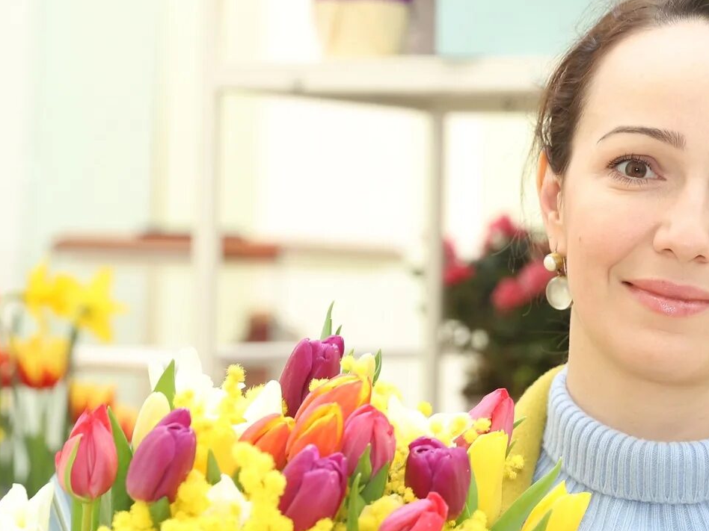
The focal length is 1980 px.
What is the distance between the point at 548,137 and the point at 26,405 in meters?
1.92

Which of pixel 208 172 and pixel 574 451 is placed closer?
pixel 574 451

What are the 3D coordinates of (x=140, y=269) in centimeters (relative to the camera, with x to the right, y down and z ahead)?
(-71, 2, 674)

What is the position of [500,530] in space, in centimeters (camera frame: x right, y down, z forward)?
(8, 15, 108)

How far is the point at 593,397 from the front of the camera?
1.38 metres

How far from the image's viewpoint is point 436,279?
3101mm

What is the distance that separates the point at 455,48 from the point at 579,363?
1.21 m

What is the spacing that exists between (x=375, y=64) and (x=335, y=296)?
4.45m

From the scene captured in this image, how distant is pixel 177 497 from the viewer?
1.02 metres

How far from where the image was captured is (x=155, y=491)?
101 centimetres

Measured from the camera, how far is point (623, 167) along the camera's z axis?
1323 mm

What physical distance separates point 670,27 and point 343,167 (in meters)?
6.04

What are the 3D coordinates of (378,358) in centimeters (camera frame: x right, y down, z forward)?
(1, 6, 120)

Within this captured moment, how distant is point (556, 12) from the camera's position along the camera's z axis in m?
2.54

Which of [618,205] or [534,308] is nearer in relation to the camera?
[618,205]

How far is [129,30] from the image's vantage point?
690 cm

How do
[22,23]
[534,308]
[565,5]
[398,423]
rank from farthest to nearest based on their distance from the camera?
[22,23]
[534,308]
[565,5]
[398,423]

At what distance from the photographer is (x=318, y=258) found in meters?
7.05

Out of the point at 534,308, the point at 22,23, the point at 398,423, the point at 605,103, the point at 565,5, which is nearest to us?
the point at 398,423

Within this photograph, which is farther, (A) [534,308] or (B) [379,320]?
(B) [379,320]

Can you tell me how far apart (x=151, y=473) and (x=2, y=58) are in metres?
5.68

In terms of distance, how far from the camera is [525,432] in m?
1.46

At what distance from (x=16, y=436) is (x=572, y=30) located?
0.93 m
